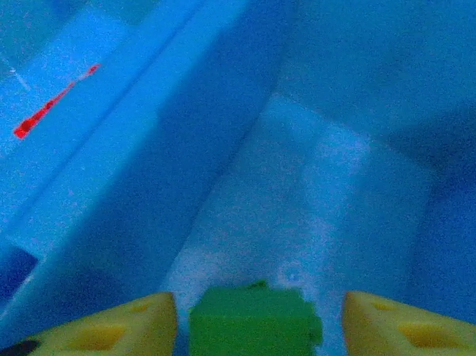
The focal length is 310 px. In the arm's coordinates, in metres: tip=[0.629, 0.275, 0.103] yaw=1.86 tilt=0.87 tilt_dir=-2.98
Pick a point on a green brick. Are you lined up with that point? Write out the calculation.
Green brick: at (254, 339)
Going straight down, the gripper lands at: (258, 307)
Error right in the image ≈ -0.002 m
Error up in the image ≈ -0.009 m
Image right, in the arm's axes = (cos(yaw), sin(yaw)) = (cos(1.86), sin(1.86)) = (-0.285, 0.958)
Image up, in the arm's axes = (-sin(yaw), cos(yaw)) = (-0.958, -0.285)
Move = error right * image right + error up * image up = -0.002 * (-0.285, 0.958) + (-0.009) * (-0.958, -0.285) = (0.009, 0.001) m
Target = tip + move = (0.629, 0.275) + (0.009, 0.001) = (0.638, 0.276) m
Length of the move = sqrt(0.009^2 + 0.001^2) = 0.009 m
Lined up (within 0.02 m)? 0.009 < 0.02, so yes
